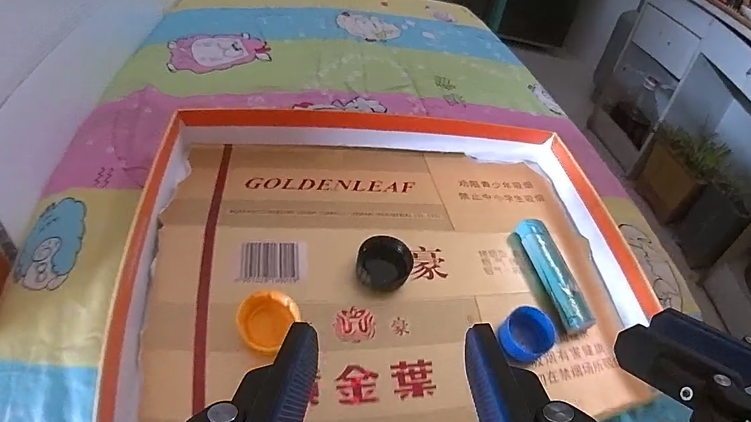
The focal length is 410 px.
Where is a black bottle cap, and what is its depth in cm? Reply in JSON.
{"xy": [385, 261], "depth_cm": 22.5}
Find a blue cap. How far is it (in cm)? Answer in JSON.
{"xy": [526, 334], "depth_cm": 21.7}
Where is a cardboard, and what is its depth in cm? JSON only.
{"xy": [392, 403], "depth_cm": 18.4}
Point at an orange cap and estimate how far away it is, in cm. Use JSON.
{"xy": [266, 315], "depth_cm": 19.0}
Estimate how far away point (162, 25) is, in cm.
43.5
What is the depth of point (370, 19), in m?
0.527
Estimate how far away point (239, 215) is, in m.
0.235
